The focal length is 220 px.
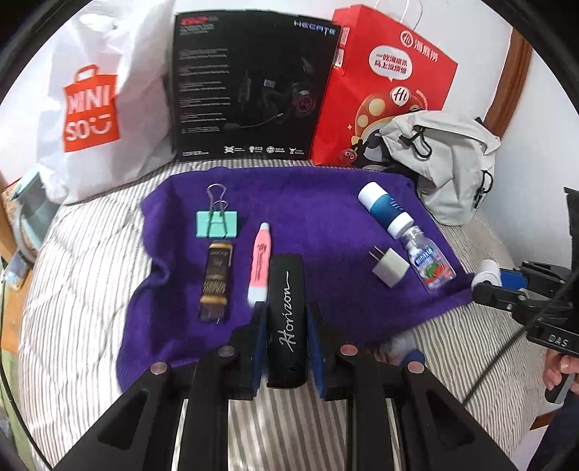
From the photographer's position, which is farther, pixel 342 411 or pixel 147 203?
pixel 147 203

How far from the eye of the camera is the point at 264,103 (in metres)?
0.25

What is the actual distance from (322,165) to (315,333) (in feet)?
1.00

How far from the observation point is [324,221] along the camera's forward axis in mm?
258

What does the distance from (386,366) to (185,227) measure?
0.706 feet

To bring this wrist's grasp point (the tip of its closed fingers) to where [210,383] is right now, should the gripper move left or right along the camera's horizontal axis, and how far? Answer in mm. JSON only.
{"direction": "left", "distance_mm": 24}

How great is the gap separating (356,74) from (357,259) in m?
0.25

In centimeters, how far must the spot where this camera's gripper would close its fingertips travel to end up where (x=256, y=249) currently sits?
8.8

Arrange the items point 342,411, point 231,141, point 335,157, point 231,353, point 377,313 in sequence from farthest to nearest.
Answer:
point 335,157
point 231,141
point 377,313
point 342,411
point 231,353

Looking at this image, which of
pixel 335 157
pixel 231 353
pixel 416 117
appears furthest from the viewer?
pixel 335 157

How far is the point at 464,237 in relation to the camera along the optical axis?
0.31m

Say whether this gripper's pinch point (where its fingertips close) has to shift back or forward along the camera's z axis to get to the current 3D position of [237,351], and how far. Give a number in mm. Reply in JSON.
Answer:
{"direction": "back", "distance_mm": 52}

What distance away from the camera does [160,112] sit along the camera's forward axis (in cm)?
21.5

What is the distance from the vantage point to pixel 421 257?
22.3 cm

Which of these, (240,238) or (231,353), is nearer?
(231,353)

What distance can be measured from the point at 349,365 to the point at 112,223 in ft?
0.96

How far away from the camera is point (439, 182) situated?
0.26 meters

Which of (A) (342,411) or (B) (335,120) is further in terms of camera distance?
(B) (335,120)

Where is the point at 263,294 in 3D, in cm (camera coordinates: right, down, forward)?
(-1.9, 3.6, 18.1)

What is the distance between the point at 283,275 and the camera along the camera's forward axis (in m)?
0.13

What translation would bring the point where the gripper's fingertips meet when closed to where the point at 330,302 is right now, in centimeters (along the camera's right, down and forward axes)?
(4.2, 1.2, 6.8)

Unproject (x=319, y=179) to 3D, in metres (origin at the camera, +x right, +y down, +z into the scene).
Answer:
(0.043, -0.092, 0.271)

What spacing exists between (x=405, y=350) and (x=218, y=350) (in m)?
0.16

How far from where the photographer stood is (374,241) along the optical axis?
0.25 m

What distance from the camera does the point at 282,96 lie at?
9.77 inches

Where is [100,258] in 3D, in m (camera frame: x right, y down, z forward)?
(-0.211, 0.008, 0.186)

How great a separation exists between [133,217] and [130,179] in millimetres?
67
